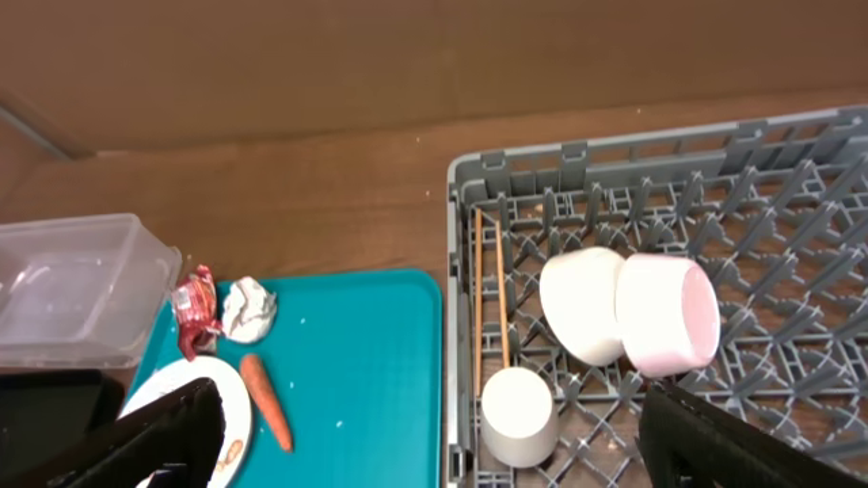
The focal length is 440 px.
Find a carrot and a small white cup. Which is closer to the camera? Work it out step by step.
Carrot: at (254, 377), depth ≈ 52.7 cm
Small white cup: at (520, 412), depth ≈ 35.1 cm
Depths: 35.1 < 52.7
Closer: small white cup
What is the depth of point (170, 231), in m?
0.727
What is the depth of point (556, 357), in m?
0.475
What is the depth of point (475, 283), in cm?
54.0
